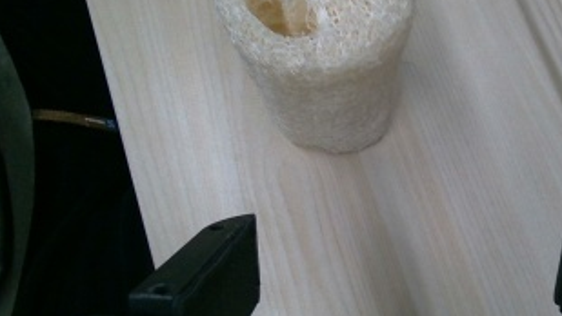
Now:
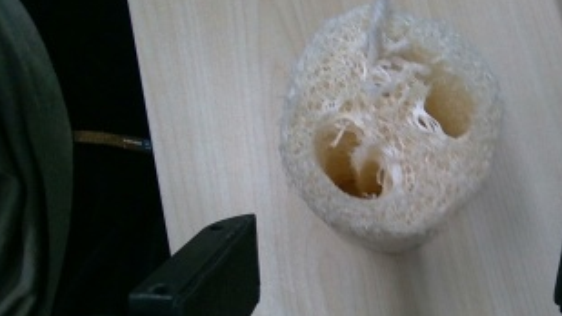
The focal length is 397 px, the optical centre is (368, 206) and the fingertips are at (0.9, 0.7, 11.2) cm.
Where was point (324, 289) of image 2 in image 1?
[285, 197]
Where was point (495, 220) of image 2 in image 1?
[442, 118]
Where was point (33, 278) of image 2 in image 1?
out of view
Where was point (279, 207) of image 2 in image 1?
[238, 138]
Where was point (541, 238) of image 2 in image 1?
[490, 135]
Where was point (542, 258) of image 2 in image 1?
[494, 154]
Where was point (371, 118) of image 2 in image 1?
out of view
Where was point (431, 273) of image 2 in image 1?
[391, 182]
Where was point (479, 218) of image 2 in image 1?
[425, 114]
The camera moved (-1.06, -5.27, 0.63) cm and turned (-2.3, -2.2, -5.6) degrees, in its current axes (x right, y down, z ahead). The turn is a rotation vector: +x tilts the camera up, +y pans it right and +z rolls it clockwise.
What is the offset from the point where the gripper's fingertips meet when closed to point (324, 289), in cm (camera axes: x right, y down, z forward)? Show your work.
Match in image 1: (285, 197)
Lens distortion: small
With the camera's turn undone = (285, 197) rotated by (2.3, 2.2, 5.6) degrees = (303, 174)
Parallax in y = 174 - 289 = -115 px
Pixels from centre = 174 - 206 = -32 px
Depth = (focal length * move down - pixels from centre * move ahead) / parallax = (397 * (-5.27) - (-32) * 0.63) / (-115) = (-2092.19 - (-20.16)) / (-115) = -2072.03 / (-115) = 18.0 cm
Right of the camera = (x - centre x) * depth / focal length = (324 - 368) * 18.0 / 397 = -2.0 cm
Down from the camera = (y - centre y) * depth / focal length = (289 - 206) * 18.0 / 397 = 3.8 cm
From the fingertips = (right, down, depth) - fingertips = (-2.0, 3.8, 18.0) - (0.9, 0.7, 11.2) = (-2.9, 3.1, 6.8) cm
Between the fingers? no
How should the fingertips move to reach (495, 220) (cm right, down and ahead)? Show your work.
Match in image 1: (442, 118)
Lens distortion: small
With the camera's turn undone = (442, 118) rotated by (2.3, 2.2, 5.6) degrees = (468, 109)
Parallax in y = 109 - 220 = -111 px
Pixels from centre = 109 - 206 = -97 px
Depth = (focal length * move down - pixels from centre * move ahead) / parallax = (397 * (-5.27) - (-97) * 0.63) / (-111) = (-2092.19 - (-61.11)) / (-111) = -2031.08 / (-111) = 18.3 cm
Right of the camera = (x - centre x) * depth / focal length = (495 - 368) * 18.3 / 397 = 5.9 cm
Down from the camera = (y - centre y) * depth / focal length = (220 - 206) * 18.3 / 397 = 0.6 cm
From the fingertips = (right, down, depth) - fingertips = (5.9, 0.6, 18.3) - (0.9, 0.7, 11.2) = (5.0, -0.1, 7.1) cm
Between the fingers? no
